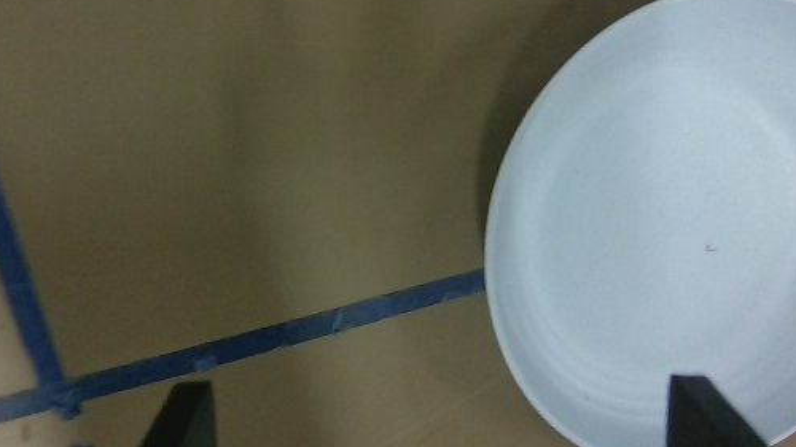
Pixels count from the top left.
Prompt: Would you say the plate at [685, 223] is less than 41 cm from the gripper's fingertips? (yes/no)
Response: Yes.

